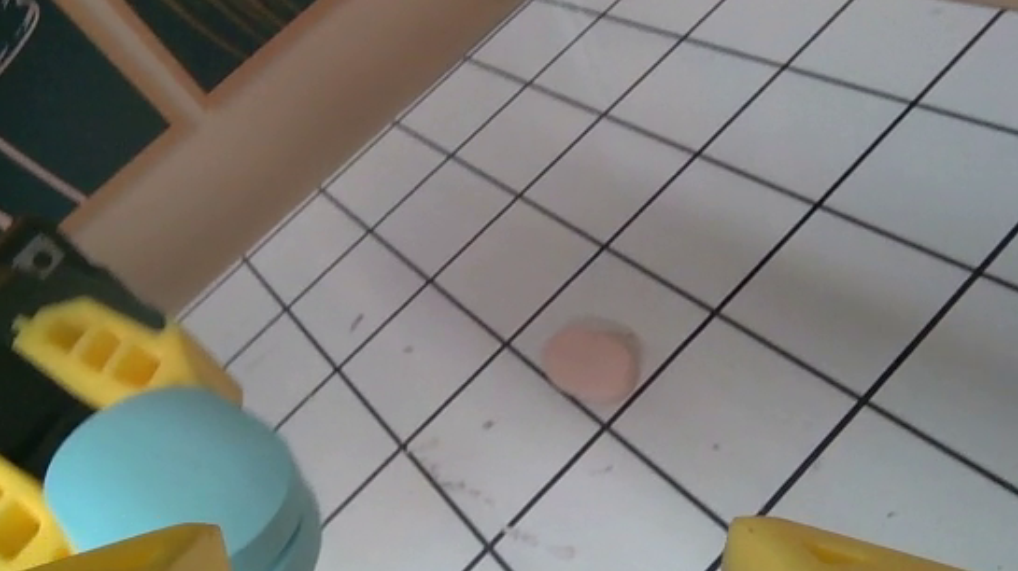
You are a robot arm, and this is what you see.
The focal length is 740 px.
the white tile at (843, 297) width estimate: 3.5 in.
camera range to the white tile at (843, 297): 16.9 in.
